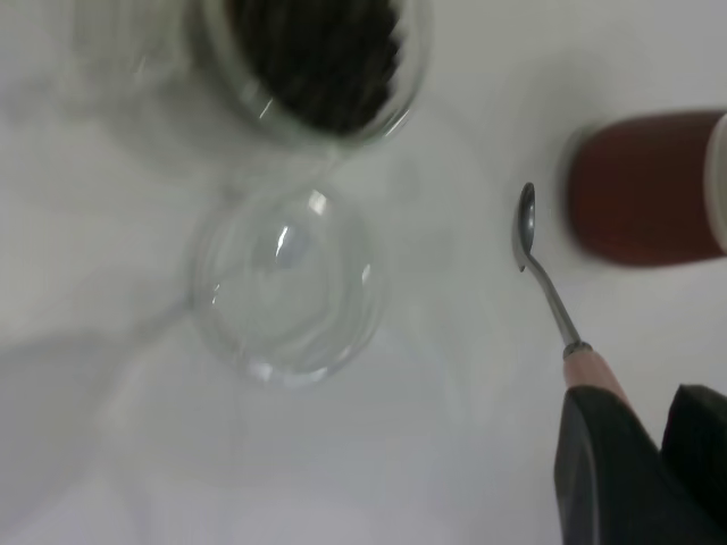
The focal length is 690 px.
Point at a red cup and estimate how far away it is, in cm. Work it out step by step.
Location: (642, 187)
Opposite edges: (646, 117), (646, 266)
Size in pixels = 266 − 117 = 149 px
Physical size ≈ 9.1 cm
Distance = focal length × physical size / size in pixels = 690 × 9.1 / 149 = 42.1 cm
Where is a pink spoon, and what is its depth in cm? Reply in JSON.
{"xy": [544, 276], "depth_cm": 43.3}
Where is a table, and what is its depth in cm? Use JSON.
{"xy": [454, 455], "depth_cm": 38.0}
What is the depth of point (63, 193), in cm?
25.5
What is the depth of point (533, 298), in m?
0.425
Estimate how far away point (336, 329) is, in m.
0.331
